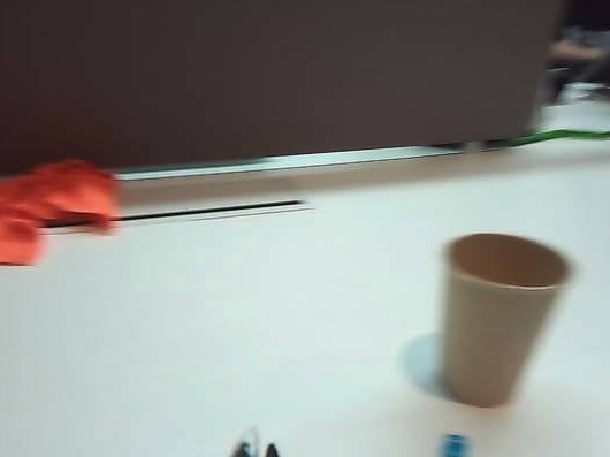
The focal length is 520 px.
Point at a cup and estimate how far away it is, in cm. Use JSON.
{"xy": [501, 317], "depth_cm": 29.2}
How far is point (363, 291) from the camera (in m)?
0.455
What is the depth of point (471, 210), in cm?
62.2
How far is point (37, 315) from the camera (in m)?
0.414
